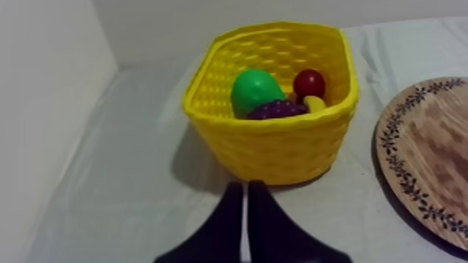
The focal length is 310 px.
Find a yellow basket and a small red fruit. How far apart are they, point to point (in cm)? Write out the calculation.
Yellow basket: at (281, 150), depth ≈ 31.2 cm
Small red fruit: at (309, 82), depth ≈ 44.7 cm
Gap in the image plane ≈ 10.5 cm
Depth gap = 44.7 - 31.2 = 13.5 cm
Straight-line distance = sqrt(gap in the image plane^2 + depth gap^2) = sqrt(10.5^2 + 13.5^2) = 17.1 cm
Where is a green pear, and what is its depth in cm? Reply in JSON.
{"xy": [255, 91], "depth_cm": 39.5}
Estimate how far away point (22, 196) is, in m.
0.364
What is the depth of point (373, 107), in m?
0.420
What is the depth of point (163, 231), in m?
0.341
